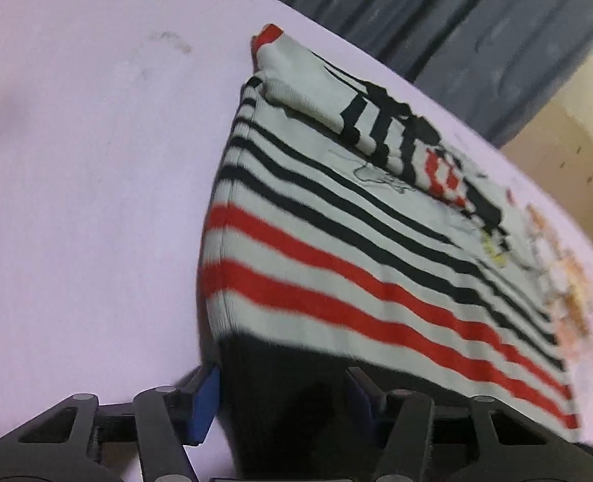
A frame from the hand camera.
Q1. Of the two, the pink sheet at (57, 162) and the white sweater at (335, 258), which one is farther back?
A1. The white sweater.

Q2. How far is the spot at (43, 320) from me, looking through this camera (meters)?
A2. 0.113 m.

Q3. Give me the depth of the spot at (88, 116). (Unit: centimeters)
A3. 18.7 cm.

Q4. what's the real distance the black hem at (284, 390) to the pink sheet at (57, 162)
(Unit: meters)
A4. 0.151 m.

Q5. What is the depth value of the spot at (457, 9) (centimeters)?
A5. 141.8 cm.

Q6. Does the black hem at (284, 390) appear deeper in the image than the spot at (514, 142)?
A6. Nope.

